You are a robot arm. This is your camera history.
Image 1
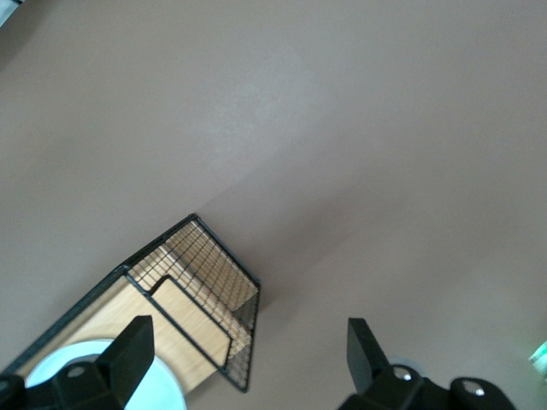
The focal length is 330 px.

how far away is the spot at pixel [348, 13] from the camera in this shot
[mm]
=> about 464 mm
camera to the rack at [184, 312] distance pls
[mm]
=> about 373 mm
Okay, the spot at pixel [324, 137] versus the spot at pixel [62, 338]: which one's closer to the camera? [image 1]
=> the spot at pixel [62, 338]
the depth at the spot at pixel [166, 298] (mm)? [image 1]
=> about 369 mm
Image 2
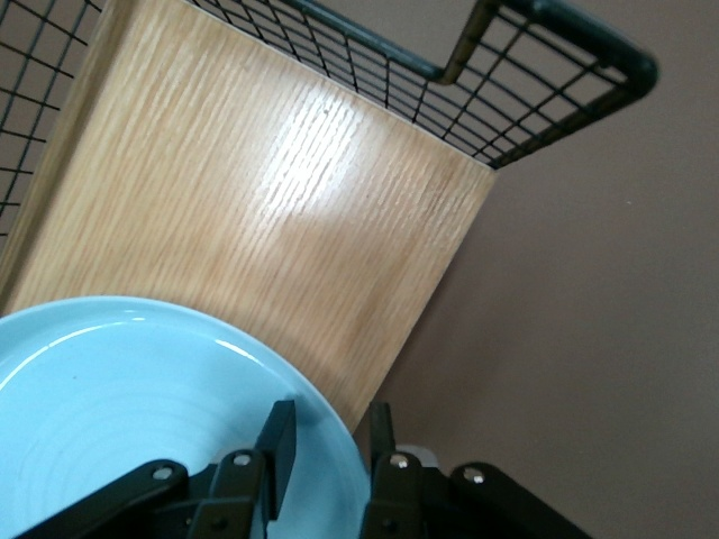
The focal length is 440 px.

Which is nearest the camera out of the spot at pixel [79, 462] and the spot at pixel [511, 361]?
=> the spot at pixel [79, 462]
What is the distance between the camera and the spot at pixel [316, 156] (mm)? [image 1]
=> about 499 mm
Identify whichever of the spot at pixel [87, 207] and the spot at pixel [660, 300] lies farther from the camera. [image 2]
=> the spot at pixel [660, 300]
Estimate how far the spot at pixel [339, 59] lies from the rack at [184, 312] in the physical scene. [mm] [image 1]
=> about 399 mm
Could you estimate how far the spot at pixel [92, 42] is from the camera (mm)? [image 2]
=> about 154 mm
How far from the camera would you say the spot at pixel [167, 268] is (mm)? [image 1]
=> about 347 mm
